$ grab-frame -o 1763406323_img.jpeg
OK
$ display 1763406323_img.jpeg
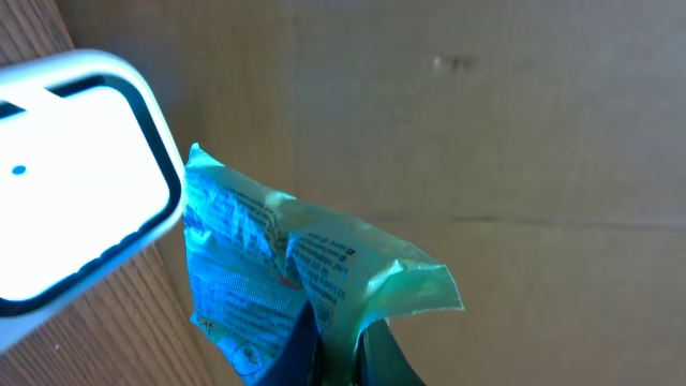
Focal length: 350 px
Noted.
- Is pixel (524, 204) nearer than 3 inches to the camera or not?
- no
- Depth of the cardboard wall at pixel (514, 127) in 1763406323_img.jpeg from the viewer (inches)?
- about 7.7 inches
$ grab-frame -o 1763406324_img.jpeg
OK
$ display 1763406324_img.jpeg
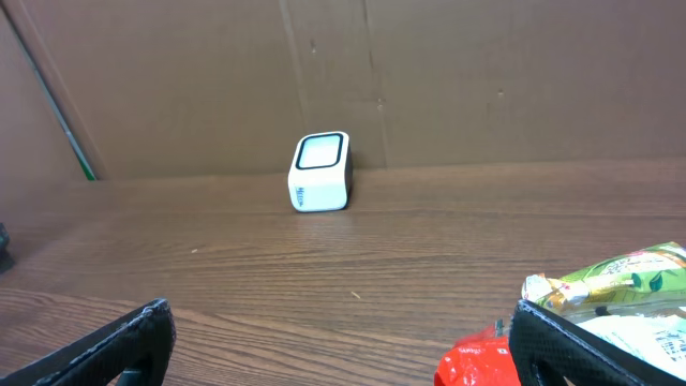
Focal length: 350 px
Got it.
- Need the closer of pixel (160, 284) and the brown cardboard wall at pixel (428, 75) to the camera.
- pixel (160, 284)
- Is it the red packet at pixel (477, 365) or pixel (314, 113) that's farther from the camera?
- pixel (314, 113)
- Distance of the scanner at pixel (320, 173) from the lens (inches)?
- about 20.4 inches
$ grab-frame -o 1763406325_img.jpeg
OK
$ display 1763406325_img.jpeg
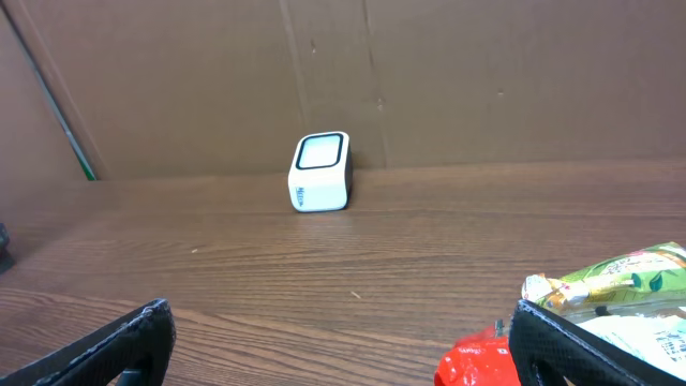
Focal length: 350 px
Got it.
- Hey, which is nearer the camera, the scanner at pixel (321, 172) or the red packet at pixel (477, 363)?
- the red packet
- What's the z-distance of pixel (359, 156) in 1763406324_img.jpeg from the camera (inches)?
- about 25.9 inches
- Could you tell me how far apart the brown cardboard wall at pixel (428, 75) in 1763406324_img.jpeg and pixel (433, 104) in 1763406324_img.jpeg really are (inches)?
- about 1.8 inches
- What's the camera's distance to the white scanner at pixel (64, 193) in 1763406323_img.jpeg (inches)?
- about 5.2 inches
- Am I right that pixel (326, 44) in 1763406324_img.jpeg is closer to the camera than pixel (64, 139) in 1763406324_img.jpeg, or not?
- yes
